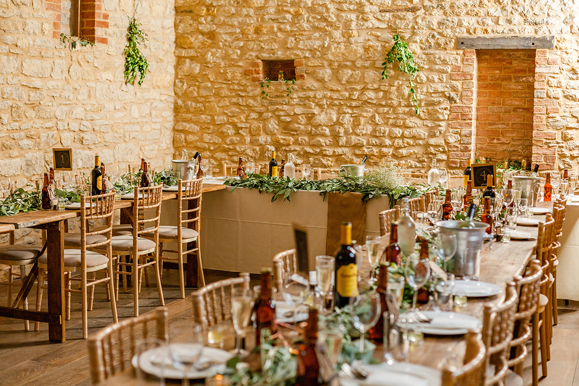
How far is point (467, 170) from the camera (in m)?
4.367
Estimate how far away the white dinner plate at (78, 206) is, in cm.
415.2
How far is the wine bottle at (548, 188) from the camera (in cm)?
512.1
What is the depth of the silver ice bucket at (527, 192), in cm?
464.1
